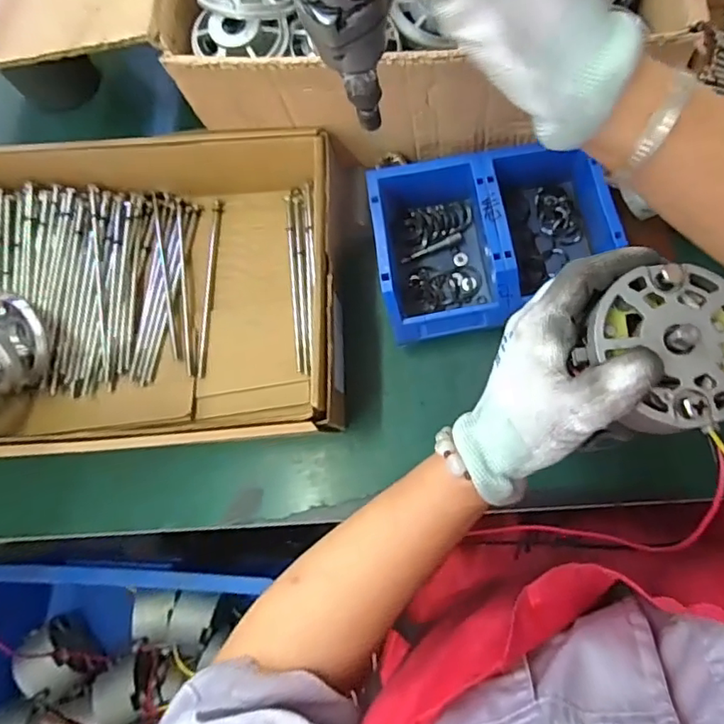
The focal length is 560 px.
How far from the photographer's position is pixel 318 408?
44.0cm

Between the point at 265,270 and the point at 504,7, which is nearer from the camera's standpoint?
the point at 504,7

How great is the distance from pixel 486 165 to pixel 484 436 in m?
0.277

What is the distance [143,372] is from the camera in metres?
0.547

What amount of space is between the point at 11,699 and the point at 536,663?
2.231ft

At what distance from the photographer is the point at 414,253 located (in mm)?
542

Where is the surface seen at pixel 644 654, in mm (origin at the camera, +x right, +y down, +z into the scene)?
(135, 136, 269)

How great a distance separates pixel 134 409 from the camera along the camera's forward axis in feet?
1.774

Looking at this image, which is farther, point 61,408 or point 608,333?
point 61,408

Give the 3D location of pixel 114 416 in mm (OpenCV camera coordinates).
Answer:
(-210, 40, 547)

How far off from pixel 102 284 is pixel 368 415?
276mm

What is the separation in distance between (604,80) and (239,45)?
1.191 feet

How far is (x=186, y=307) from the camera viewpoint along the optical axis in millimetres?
556

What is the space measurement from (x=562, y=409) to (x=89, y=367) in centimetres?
44.1

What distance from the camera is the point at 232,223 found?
22.73 inches

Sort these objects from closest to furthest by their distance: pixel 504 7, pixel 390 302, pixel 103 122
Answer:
pixel 504 7, pixel 390 302, pixel 103 122

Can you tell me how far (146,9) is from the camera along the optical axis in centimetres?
43.0

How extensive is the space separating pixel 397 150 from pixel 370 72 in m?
0.244

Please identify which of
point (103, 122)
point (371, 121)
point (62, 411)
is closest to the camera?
point (371, 121)

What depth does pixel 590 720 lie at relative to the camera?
0.251 meters

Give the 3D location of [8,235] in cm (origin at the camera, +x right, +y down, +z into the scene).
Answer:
(-32.2, -12.6, 56.9)

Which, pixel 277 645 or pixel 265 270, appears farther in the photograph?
pixel 265 270

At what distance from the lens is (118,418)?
1.789ft
